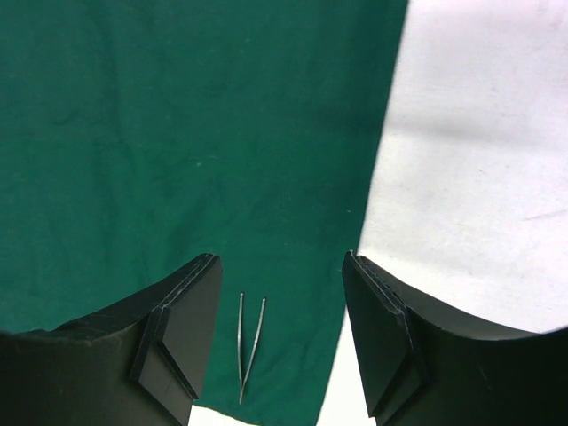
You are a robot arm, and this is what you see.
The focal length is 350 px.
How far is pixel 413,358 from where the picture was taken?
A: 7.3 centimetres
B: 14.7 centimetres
A
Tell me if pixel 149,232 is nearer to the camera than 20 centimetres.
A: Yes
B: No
B
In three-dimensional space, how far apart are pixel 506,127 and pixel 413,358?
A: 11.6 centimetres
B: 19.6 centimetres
B
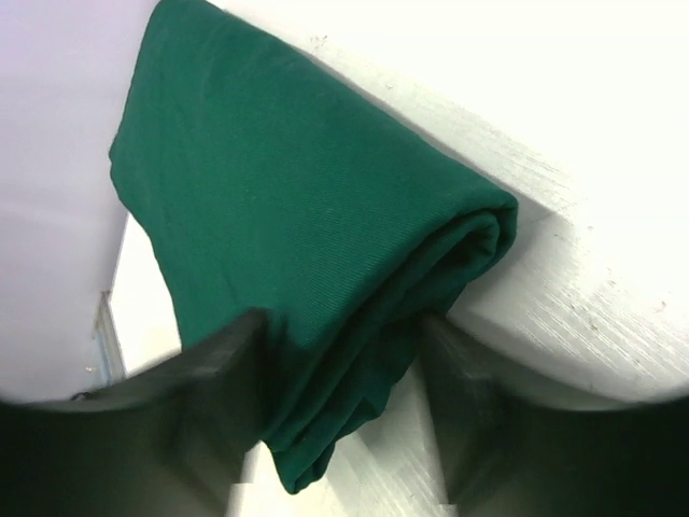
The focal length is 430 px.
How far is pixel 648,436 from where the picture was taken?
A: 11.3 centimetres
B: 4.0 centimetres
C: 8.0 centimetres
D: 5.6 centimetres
B
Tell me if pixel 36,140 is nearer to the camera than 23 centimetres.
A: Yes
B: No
B
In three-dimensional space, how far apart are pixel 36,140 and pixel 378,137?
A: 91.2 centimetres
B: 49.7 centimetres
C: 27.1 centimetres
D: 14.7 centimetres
B
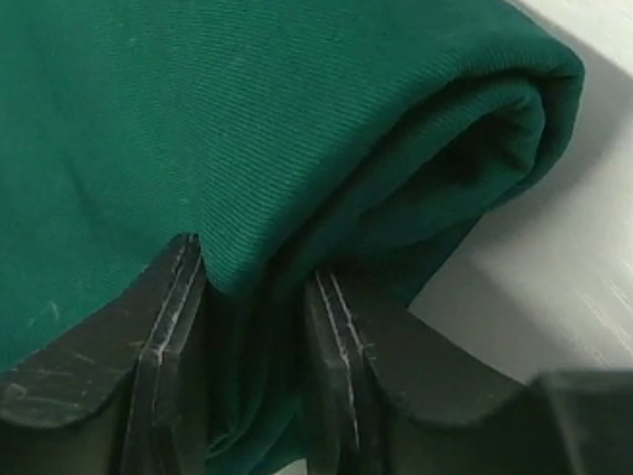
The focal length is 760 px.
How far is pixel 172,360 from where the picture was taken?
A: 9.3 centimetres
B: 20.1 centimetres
A
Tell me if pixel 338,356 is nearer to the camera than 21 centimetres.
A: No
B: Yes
B
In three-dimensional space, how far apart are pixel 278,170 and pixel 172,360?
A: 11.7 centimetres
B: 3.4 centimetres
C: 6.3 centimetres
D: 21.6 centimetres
B
